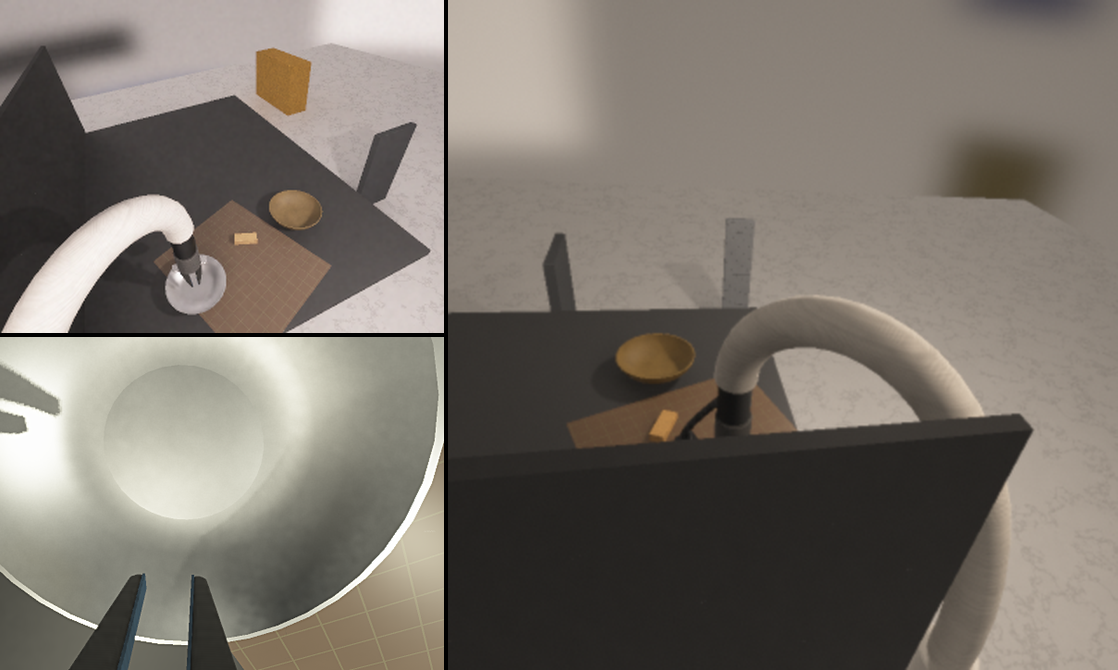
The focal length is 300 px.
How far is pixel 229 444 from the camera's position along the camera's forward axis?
0.466 ft

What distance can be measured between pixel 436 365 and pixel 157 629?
6.13 inches

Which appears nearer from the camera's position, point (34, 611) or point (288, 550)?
point (288, 550)

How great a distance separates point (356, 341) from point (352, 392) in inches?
0.73

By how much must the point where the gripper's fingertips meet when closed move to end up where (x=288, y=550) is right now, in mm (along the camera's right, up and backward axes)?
(51, 2, -57)

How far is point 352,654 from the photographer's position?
0.233m

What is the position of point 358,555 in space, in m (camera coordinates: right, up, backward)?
(0.059, -0.023, -0.136)

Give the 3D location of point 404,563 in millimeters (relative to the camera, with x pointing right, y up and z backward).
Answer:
(109, -36, -191)

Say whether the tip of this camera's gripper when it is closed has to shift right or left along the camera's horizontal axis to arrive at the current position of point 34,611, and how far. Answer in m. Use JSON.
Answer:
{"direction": "left", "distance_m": 0.114}

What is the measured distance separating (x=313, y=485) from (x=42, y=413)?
0.126 meters

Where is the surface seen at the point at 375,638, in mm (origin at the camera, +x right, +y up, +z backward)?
(109, -96, -225)

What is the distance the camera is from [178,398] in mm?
130

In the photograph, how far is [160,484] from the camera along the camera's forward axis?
0.492 ft

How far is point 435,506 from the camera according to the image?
17.1cm

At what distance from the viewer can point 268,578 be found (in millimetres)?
158

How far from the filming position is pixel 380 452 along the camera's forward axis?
122mm

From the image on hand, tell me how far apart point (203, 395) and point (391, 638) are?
0.215m

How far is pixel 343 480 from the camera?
0.449 ft

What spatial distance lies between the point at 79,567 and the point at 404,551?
18.5cm

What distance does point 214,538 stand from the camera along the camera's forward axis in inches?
6.53

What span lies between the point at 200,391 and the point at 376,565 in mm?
106
